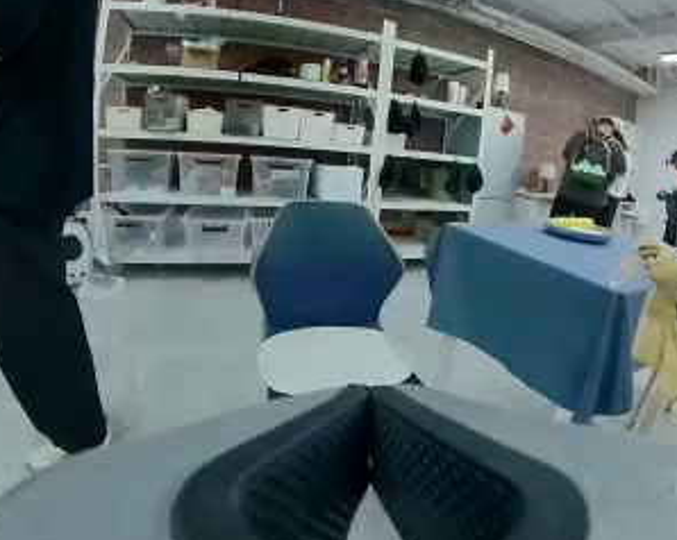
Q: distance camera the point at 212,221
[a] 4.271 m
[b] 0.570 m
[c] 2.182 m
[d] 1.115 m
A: c
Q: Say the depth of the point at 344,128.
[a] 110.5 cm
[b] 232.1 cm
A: b
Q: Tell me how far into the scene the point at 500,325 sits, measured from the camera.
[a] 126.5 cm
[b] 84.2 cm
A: b
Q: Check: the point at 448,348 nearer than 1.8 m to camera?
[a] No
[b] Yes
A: b
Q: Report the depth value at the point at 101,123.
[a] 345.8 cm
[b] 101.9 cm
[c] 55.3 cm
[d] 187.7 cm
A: d
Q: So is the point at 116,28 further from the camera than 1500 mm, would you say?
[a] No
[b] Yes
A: b
